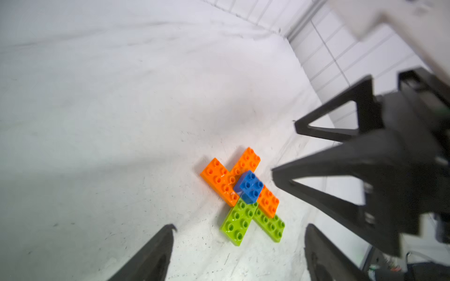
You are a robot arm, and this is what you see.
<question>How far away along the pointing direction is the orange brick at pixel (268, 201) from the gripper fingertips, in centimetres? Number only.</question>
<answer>11.6</answer>
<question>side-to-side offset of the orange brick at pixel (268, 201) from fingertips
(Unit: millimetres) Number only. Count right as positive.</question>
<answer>+59</answer>
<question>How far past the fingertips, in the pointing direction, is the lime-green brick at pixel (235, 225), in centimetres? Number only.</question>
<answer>7.3</answer>
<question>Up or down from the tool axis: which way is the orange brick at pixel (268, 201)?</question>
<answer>down</answer>
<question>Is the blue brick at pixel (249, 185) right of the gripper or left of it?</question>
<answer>right</answer>
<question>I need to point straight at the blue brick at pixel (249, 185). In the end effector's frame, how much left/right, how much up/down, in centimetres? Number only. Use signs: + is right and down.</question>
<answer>[+2.7, +6.7]</answer>
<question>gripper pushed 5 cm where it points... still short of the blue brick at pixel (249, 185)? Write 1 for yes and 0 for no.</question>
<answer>1</answer>
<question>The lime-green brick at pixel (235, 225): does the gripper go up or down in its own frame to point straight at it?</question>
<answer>down</answer>
